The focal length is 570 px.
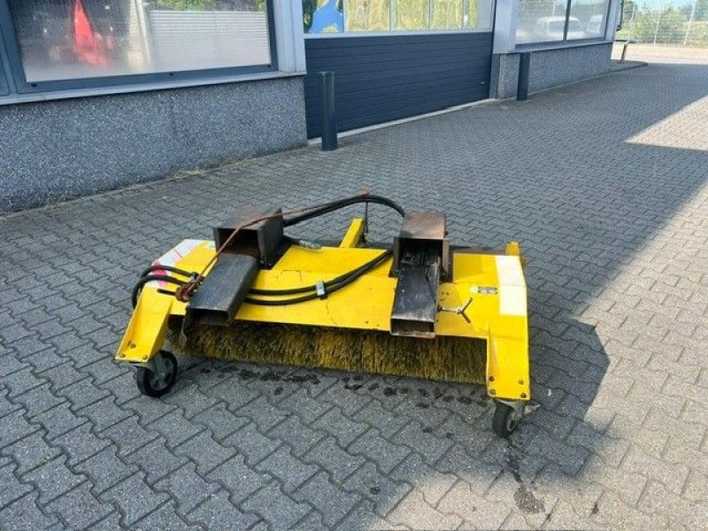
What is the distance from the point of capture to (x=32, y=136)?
5574 millimetres

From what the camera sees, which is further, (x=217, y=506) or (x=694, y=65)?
(x=694, y=65)

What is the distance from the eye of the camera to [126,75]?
6250 millimetres

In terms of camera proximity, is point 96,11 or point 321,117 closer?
point 96,11

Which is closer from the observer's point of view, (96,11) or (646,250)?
(646,250)

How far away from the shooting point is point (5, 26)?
5.30m

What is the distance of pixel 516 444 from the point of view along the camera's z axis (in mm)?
2682

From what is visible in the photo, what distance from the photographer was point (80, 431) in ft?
9.18

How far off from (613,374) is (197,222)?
384cm

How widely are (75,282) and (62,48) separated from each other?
289cm

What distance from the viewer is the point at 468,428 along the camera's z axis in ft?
9.13

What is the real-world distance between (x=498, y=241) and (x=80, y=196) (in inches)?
170

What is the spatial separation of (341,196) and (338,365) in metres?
3.38

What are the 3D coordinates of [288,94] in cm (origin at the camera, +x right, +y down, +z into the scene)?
(-88, -232, 777)

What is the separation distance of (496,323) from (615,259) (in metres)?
2.38

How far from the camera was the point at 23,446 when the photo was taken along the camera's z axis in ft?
8.87

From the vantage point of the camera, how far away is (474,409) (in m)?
2.91

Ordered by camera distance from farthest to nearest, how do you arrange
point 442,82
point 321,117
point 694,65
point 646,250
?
point 694,65 → point 442,82 → point 321,117 → point 646,250

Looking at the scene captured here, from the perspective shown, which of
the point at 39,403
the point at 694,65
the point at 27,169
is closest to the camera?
the point at 39,403

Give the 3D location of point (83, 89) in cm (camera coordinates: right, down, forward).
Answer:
(-278, -180, 590)

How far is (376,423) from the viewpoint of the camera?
283 centimetres

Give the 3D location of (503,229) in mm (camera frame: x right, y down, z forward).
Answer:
(1351, -325, 5203)

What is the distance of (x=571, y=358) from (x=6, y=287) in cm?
393
